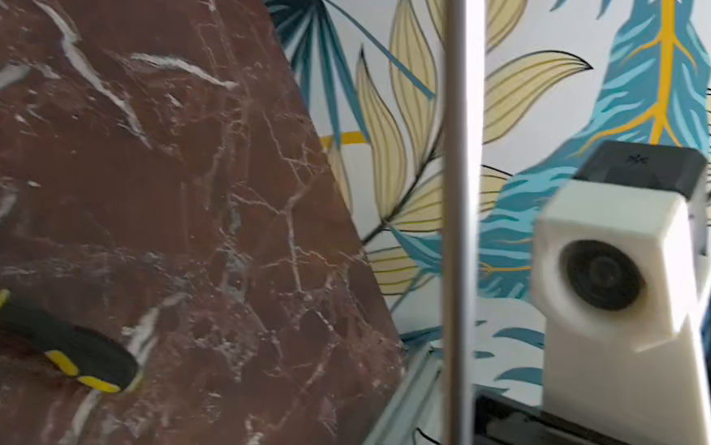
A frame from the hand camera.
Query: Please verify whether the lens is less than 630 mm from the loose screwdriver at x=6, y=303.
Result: yep
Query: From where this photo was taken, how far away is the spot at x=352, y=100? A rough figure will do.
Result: 741 mm
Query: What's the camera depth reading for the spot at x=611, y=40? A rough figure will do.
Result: 589 mm
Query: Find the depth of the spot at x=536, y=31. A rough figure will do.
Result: 623 mm
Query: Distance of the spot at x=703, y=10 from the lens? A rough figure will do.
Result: 543 mm
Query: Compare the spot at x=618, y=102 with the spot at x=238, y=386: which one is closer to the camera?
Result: the spot at x=238, y=386
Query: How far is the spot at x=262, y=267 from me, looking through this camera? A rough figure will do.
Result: 522 mm
